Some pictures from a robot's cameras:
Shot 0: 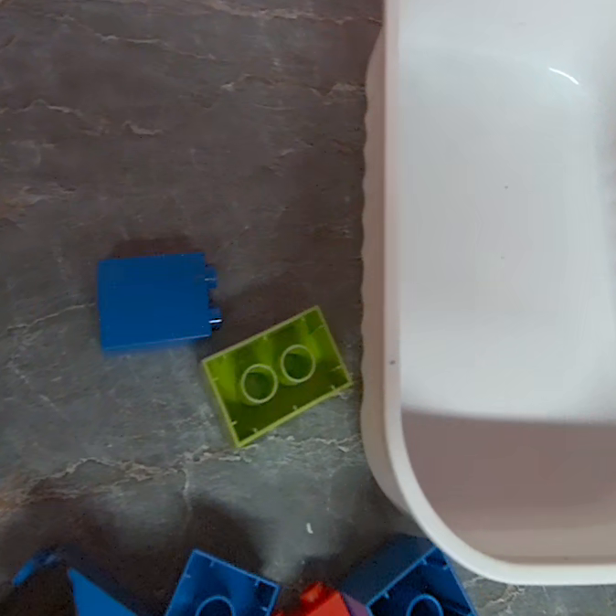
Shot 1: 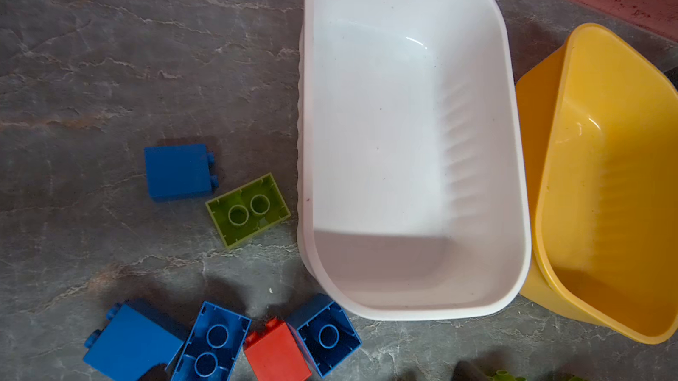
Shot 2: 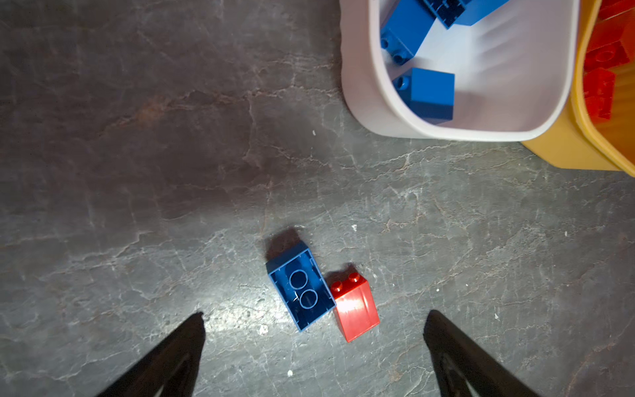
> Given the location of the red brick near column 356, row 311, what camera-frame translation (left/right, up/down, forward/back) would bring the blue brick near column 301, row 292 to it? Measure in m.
0.043 m right, 0.021 m down, 0.020 m forward
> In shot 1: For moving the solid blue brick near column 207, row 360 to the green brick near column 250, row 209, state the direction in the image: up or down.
up
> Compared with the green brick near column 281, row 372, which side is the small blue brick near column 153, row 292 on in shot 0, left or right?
left
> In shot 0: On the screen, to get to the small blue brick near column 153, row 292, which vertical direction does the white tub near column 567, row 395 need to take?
up
